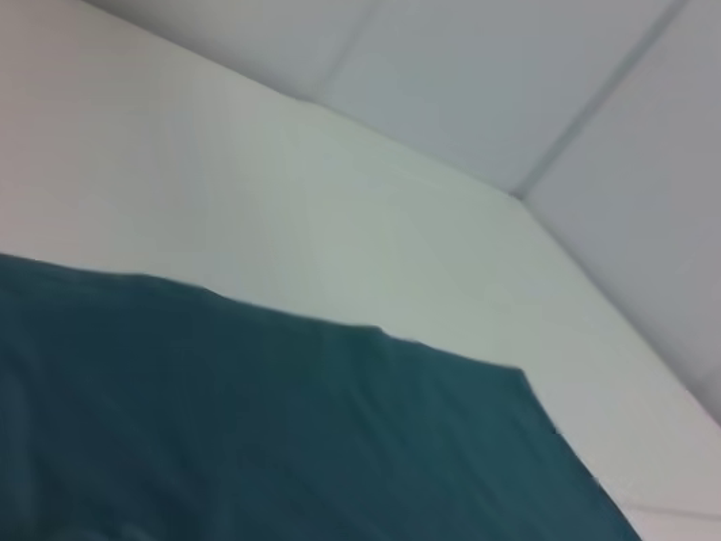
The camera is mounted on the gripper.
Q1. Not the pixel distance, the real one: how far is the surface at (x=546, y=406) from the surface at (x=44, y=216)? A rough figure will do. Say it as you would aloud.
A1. Forty-two centimetres

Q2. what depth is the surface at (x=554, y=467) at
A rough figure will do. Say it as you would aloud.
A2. Fifty-nine centimetres

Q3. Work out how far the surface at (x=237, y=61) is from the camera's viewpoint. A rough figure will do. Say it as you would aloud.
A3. Ninety centimetres

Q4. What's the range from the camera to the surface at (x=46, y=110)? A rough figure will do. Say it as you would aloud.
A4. Fifty-eight centimetres

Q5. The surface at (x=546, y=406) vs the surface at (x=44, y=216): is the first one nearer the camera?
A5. Nope

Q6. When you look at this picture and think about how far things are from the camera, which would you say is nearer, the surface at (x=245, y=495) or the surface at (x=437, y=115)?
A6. The surface at (x=245, y=495)

